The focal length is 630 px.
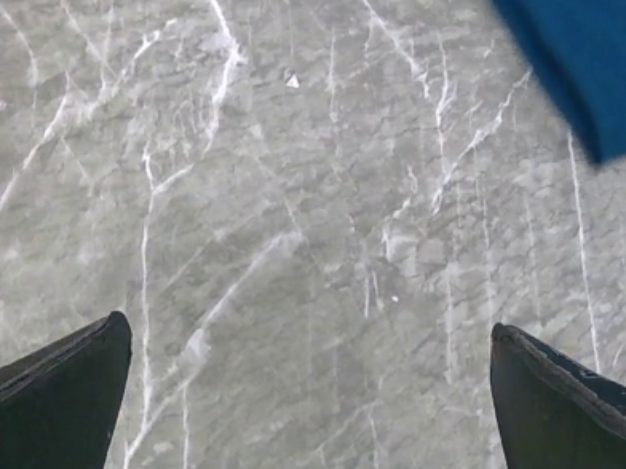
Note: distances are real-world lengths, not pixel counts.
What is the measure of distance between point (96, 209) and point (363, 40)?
0.221 meters

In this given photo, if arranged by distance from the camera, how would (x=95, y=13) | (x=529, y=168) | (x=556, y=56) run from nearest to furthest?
1. (x=95, y=13)
2. (x=529, y=168)
3. (x=556, y=56)

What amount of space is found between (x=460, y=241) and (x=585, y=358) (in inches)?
4.35

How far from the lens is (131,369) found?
328mm

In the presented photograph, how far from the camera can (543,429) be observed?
4.30 inches

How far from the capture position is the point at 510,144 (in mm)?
445

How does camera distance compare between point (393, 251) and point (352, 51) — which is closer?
point (393, 251)

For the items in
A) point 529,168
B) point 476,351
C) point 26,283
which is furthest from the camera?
point 529,168

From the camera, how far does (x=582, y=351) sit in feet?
1.300

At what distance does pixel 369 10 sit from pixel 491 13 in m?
0.103

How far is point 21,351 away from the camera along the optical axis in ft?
1.046

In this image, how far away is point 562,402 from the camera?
3.93 inches

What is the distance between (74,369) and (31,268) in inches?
9.50

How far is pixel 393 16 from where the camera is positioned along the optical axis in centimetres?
46.4

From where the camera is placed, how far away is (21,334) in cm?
32.2

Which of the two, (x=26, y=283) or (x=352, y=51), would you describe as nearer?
(x=26, y=283)

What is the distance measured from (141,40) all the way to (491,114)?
24.5 cm

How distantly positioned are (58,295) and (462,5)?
360mm

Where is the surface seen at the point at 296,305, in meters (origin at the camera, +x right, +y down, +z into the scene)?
(-0.010, 0.041, 0.363)

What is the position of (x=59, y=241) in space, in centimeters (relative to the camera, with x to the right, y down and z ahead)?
(-13.8, 0.4, 34.5)

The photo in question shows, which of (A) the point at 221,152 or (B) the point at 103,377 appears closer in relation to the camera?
(B) the point at 103,377

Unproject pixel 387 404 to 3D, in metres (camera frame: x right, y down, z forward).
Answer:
(0.043, 0.097, 0.353)

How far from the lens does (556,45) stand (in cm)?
47.7
